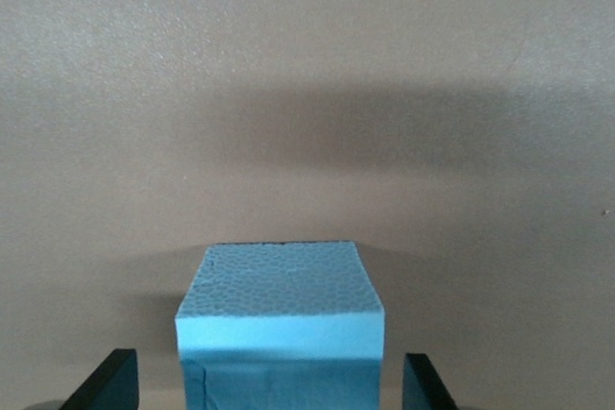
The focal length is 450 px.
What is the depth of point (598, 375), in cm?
19.8
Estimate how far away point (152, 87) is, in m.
0.162
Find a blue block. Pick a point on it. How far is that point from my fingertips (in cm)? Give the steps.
Where the fingertips would meet: at (271, 379), depth ≈ 16.4 cm
Blue block: at (278, 319), depth ≈ 12.0 cm
Forward = object depth - fingertip depth = 12.0 - 16.4 = -4.4 cm
Right of the fingertips ≈ 0.5 cm
Down from the fingertips ≈ -3.3 cm
Distance = √(forward² + right² + down²) = √((-4.4)² + 0.5² + (-3.3)²) = 5.5 cm
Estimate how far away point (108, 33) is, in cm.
15.7
